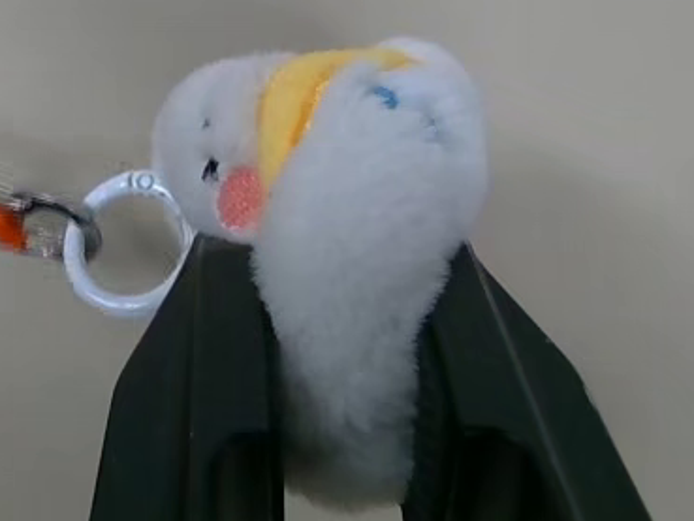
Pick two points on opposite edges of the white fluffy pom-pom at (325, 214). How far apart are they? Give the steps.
True span ≈ 4.6 cm
Opposite edges: (308, 53), (357, 507)
Span in the image = sqrt((357 - 308)^2 + (507 - 53)^2) = 457 px
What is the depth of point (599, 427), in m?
0.061
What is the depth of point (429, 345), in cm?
6.4
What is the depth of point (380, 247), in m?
0.066
